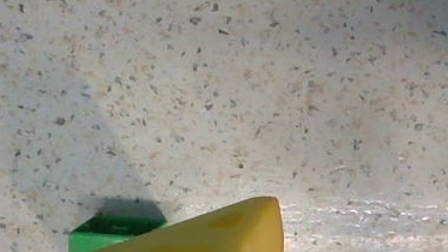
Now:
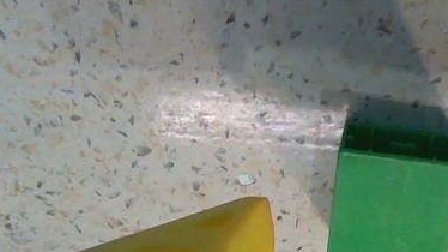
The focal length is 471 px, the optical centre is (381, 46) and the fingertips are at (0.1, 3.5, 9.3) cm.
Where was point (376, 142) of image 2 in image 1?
[105, 227]
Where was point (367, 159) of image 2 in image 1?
[90, 238]
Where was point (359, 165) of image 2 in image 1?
[83, 242]
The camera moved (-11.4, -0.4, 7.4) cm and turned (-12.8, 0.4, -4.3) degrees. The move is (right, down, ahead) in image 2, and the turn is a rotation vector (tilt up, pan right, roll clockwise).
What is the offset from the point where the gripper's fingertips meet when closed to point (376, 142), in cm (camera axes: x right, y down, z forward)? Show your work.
Same point in image 1: (105, 227)
Lens distortion: small
Corrected for the turn = (105, 227) rotated by (12.8, -0.4, 4.3) degrees = (107, 95)
Shift in x = 107 − 376 = -269 px
Pixels from centre = 107 − 381 = -274 px
Depth = (focal length × move right − pixels from centre × move ahead) / shift = (471 × (-11.4) − (-274) × 7.4) / (-269) = (-5369.4 − (-2027.6)) / (-269) = -3341.8 / (-269) = 12.4 cm
Right of the camera = (x − centre x) × depth / focal length = (376 − 381) × 12.4 / 471 = -0.1 cm
Down from the camera = (y − centre y) × depth / focal length = (142 − 46) × 12.4 / 471 = 2.5 cm
From the fingertips = (right, down, depth) − fingertips = (-0.1, 2.5, 12.4) − (0.1, 3.5, 9.3) = (-0.2, -1.0, 3.1) cm
Would closing now pinch that exact spot? no
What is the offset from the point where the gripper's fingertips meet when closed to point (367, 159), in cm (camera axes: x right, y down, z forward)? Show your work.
Same point in image 1: (90, 238)
Lens distortion: small
Corrected for the turn = (90, 238) rotated by (12.8, -0.4, 4.3) degrees = (93, 104)
Shift in x = 93 − 367 = -274 px
Pixels from centre = 93 − 381 = -288 px
Depth = (focal length × move right − pixels from centre × move ahead) / shift = (471 × (-11.4) − (-288) × 7.4) / (-274) = (-5369.4 − (-2131.2)) / (-274) = -3238.2 / (-274) = 11.8 cm
Right of the camera = (x − centre x) × depth / focal length = (367 − 381) × 11.8 / 471 = -0.4 cm
Down from the camera = (y − centre y) × depth / focal length = (159 − 46) × 11.8 / 471 = 2.8 cm
From the fingertips = (right, down, depth) − fingertips = (-0.4, 2.8, 11.8) − (0.1, 3.5, 9.3) = (-0.5, -0.7, 2.5) cm
Would closing now pinch that exact spot? no
